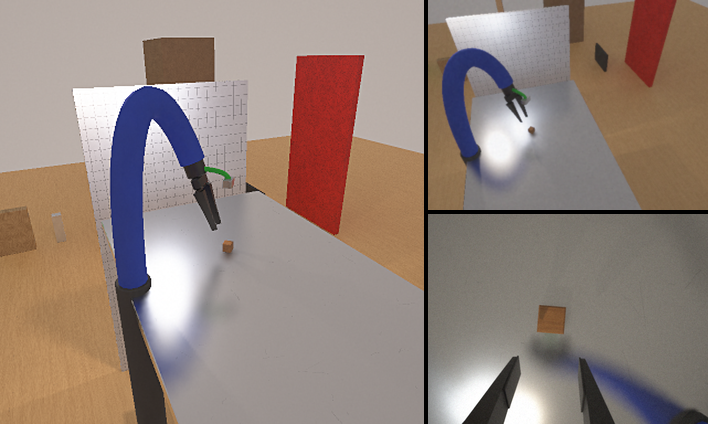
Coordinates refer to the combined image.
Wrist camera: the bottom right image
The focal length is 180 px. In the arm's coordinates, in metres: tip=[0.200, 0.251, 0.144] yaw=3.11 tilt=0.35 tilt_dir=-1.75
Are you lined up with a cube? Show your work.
Cube: pixel (551, 319)
Spot straight below the gripper: (550, 348)
Error right in the image ~ 0.001 m
Error up in the image ~ 0.033 m
Image right, in the arm's axes = (cos(yaw), sin(yaw)) = (cos(3.11), sin(3.11)) = (-1.000, 0.032)
Image up, in the arm's axes = (-sin(yaw), cos(yaw)) = (-0.032, -1.000)
Move = error right * image right + error up * image up = 0.001 * (-1.000, 0.032) + 0.033 * (-0.032, -1.000) = (-0.002, -0.033) m
New position = tip + move = (0.200, 0.251) + (-0.002, -0.033) = (0.198, 0.218) m
Distance to move = sqrt((-0.002)**2 + (-0.033)**2) = 0.033 m
Lined up (within 0.02 m)? 0.033 >= 0.02, so no
